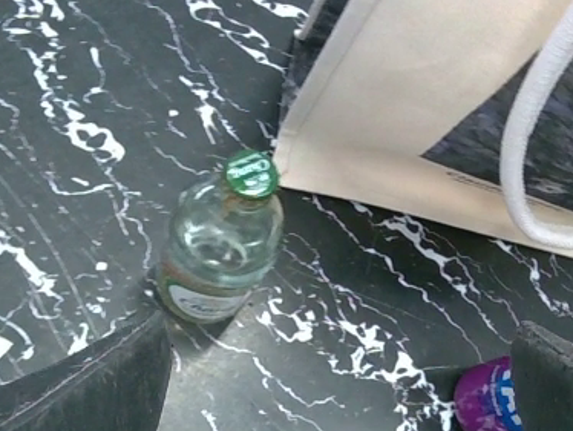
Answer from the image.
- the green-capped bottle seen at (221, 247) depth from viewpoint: 31.7 centimetres
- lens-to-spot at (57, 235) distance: 41.9 centimetres
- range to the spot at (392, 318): 46.1 centimetres
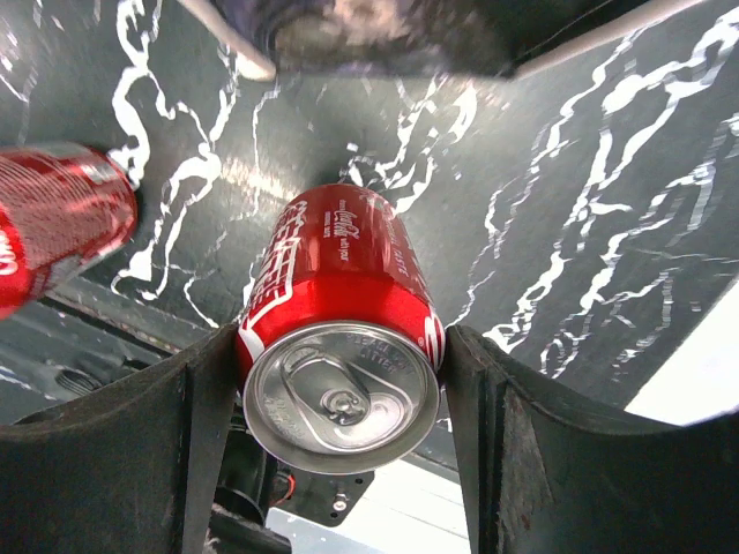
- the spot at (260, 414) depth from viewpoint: 12.4 centimetres
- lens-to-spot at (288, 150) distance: 25.7 centimetres
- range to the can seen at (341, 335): 11.6 centimetres
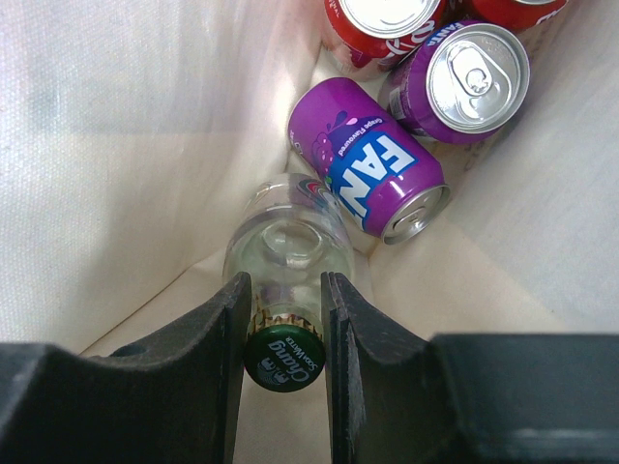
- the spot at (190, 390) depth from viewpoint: 6.6 centimetres
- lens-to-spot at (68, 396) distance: 3.7 centimetres
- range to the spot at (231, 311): 10.4 centimetres
